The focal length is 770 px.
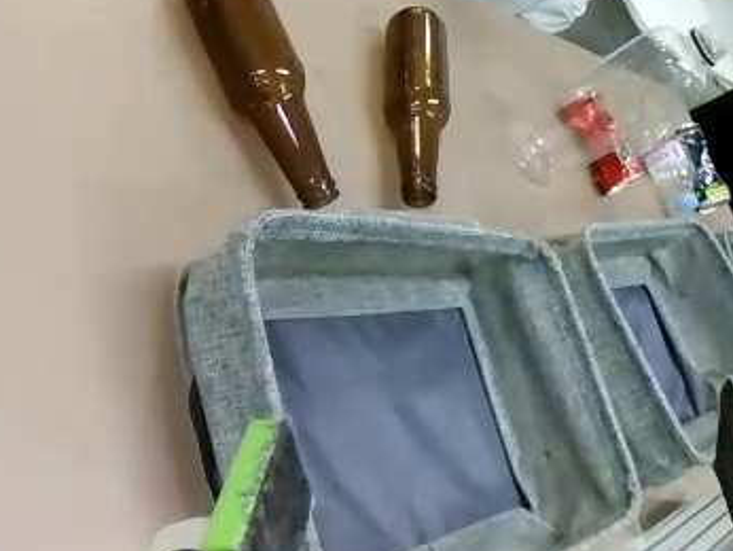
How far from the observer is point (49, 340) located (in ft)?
1.186

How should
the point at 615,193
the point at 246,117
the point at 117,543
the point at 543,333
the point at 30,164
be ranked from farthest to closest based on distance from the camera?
the point at 615,193, the point at 543,333, the point at 246,117, the point at 30,164, the point at 117,543

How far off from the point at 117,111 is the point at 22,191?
88 mm

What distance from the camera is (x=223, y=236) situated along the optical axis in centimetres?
46.2

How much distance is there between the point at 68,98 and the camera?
16.44 inches

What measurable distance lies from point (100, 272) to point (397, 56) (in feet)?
1.093

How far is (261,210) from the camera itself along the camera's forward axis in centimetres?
49.0

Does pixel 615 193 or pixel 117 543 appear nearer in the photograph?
pixel 117 543

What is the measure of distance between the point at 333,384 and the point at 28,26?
0.934ft

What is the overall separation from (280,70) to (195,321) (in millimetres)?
187

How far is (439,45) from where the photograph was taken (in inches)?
24.55

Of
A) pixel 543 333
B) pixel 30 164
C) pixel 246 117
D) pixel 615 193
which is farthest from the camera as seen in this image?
pixel 615 193

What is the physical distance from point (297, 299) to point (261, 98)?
13.0 cm

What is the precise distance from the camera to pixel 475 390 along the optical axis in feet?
1.812

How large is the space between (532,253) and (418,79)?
0.167 meters

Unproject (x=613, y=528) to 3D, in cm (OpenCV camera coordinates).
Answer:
(15.7, 16.9, 46.7)

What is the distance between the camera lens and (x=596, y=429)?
1.734 ft

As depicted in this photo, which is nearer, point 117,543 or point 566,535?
point 117,543

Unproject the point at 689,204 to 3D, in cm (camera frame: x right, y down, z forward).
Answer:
(42.3, -9.1, 94.4)

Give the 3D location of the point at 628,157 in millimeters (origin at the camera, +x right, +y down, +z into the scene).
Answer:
(310, -139, 867)

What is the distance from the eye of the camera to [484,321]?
1.910ft

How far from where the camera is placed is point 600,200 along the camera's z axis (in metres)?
0.843
